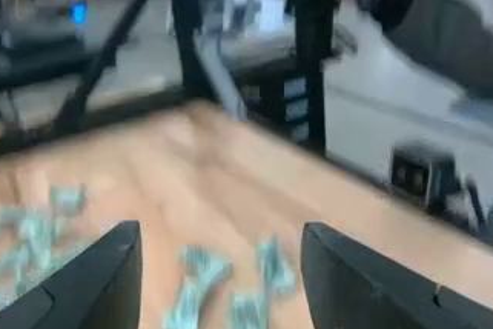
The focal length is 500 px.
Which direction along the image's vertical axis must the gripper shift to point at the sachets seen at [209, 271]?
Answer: down
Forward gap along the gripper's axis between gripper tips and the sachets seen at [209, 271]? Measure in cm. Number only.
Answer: 23
